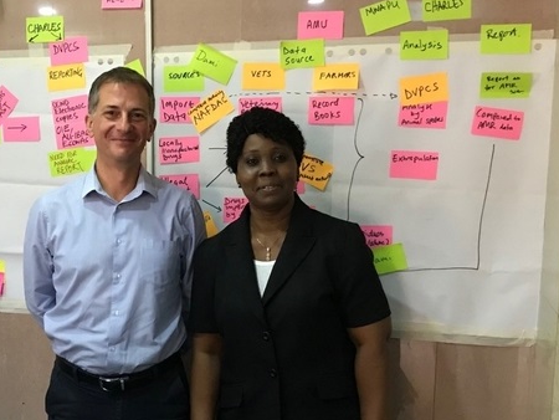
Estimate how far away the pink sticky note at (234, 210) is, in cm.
171.8
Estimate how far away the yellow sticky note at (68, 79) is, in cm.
179.2
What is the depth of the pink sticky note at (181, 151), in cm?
173.4
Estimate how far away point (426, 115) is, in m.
1.58
